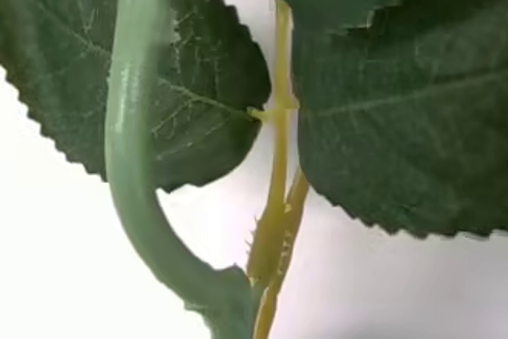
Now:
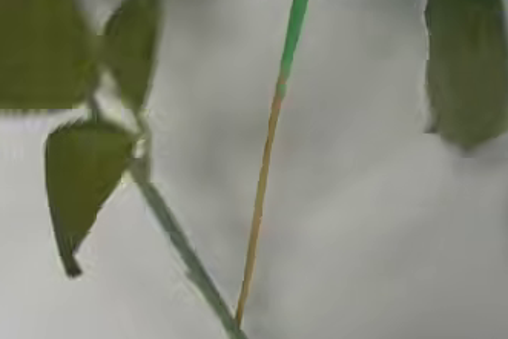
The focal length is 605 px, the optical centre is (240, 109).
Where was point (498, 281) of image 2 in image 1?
out of view
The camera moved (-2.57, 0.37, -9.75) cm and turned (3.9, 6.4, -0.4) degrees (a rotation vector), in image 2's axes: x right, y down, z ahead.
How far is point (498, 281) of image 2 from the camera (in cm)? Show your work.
Same point in image 1: out of view, so can't triangulate
Estimated depth ≈ 25.3 cm
